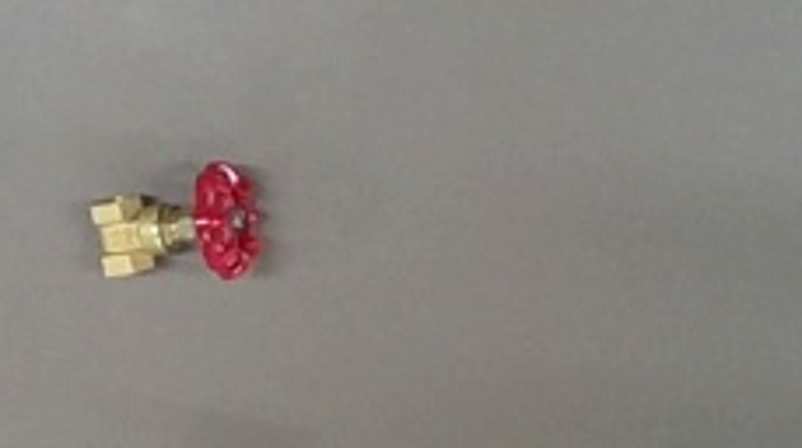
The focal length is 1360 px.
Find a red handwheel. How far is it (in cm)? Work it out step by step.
Position in the image: (232, 236)
Opposite edges: (227, 162), (227, 278)
Size in pixels = 278 - 162 = 116 px
Actual size ≈ 5.1 cm
Depth = focal length × actual size / size in pixels = 1360 × 5.1 / 116 = 59.8 cm
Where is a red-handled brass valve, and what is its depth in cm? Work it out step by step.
Position in the image: (138, 232)
Opposite edges: (92, 220), (260, 220)
Size in pixels = 260 - 92 = 168 px
Actual size ≈ 7.6 cm
Depth = focal length × actual size / size in pixels = 1360 × 7.6 / 168 = 61.5 cm
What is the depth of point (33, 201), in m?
0.64
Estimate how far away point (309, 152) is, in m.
0.62
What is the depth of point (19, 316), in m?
0.65
